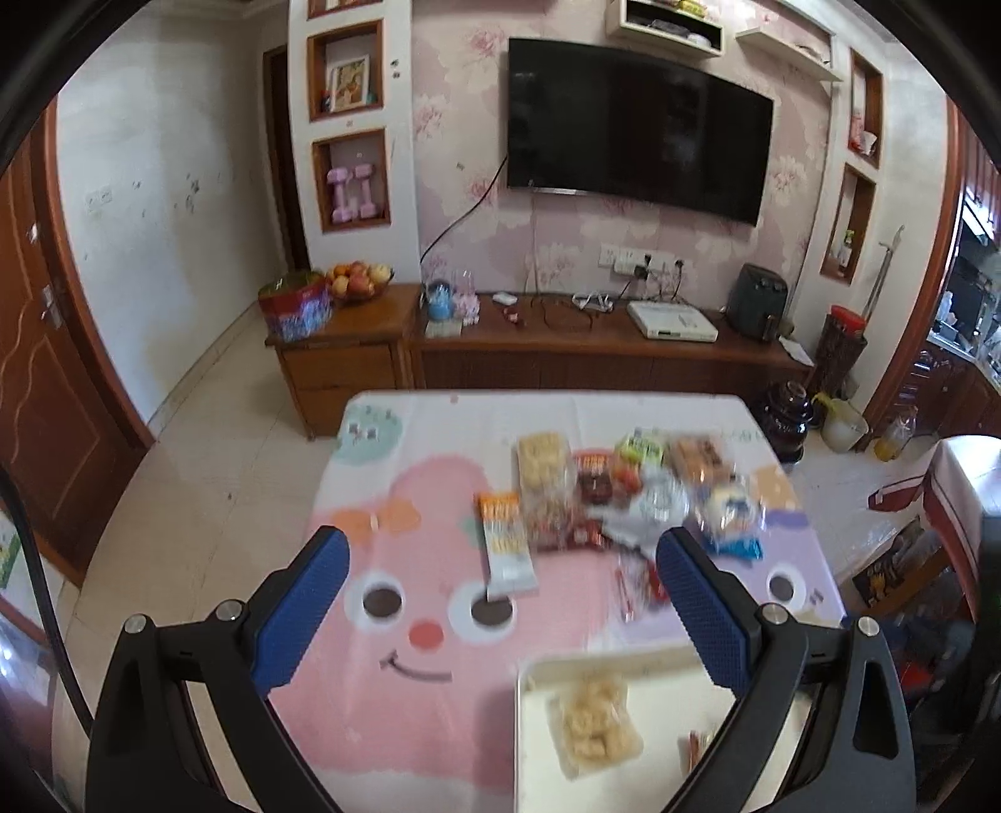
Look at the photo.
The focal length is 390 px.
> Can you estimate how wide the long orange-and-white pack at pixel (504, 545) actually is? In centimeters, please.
Approximately 4.9 cm.
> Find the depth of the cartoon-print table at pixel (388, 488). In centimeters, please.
Approximately 45.9 cm.
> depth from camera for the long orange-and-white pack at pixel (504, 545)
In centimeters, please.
Approximately 38.7 cm.
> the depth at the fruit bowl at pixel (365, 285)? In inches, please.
Approximately 47.2 in.
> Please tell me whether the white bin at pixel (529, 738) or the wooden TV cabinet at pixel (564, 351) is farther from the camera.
The wooden TV cabinet.
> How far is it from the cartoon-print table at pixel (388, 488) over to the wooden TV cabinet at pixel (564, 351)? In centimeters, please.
Approximately 97.0 cm.
